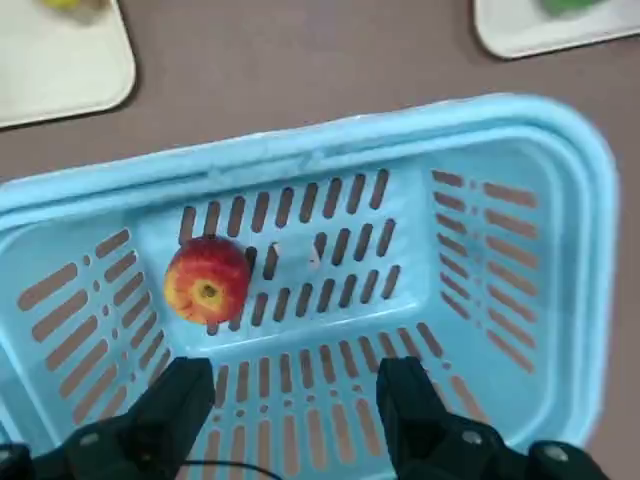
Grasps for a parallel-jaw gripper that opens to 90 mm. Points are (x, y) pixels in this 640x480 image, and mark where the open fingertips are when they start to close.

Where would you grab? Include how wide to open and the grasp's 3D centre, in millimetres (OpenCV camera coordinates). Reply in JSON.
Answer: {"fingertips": [[189, 227], [240, 315]], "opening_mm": 89, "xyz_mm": [-90, 25, 326]}

